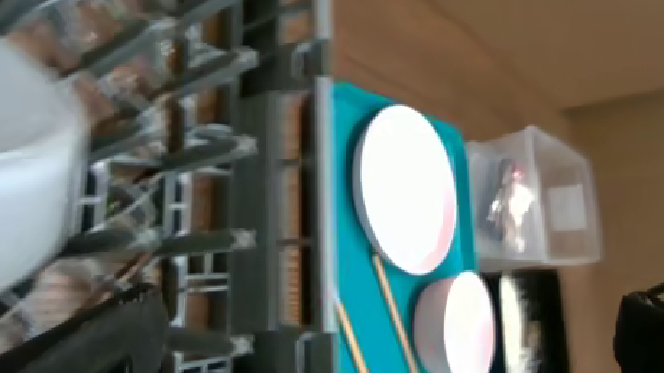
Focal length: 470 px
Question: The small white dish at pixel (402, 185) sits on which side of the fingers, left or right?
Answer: Right

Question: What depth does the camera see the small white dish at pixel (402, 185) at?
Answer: 533 mm

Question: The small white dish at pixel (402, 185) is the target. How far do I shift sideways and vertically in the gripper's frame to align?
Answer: 10 mm to the right; 205 mm down

